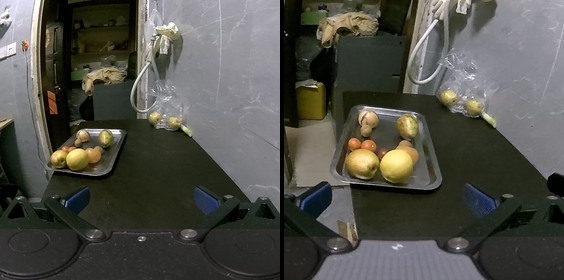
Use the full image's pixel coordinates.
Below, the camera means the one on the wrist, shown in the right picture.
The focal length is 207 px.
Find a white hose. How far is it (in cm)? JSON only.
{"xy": [446, 33], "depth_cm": 78.9}
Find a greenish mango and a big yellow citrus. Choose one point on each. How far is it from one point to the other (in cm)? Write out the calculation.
Greenish mango: pixel (408, 126), depth ≈ 47.7 cm
Big yellow citrus: pixel (396, 165), depth ≈ 33.5 cm
Gap across the image ≈ 7.3 cm
Depth gap = 47.7 − 33.5 = 14.2 cm
Total distance = √(gap across the image² + depth gap²) = √(7.3² + 14.2²) = 16.0 cm
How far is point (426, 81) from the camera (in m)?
0.951
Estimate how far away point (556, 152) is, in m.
0.419
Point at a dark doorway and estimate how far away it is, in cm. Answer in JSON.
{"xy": [346, 24], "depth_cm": 140.4}
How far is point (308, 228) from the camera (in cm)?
6.5
